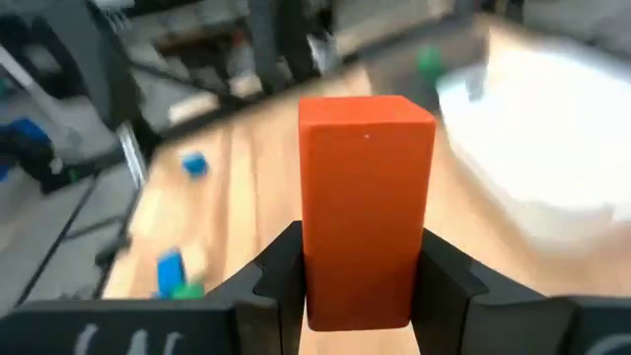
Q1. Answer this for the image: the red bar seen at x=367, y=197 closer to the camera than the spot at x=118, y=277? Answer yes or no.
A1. yes

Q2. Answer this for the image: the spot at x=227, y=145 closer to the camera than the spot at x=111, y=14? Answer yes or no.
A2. no

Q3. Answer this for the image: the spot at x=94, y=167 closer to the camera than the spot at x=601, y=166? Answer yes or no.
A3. no

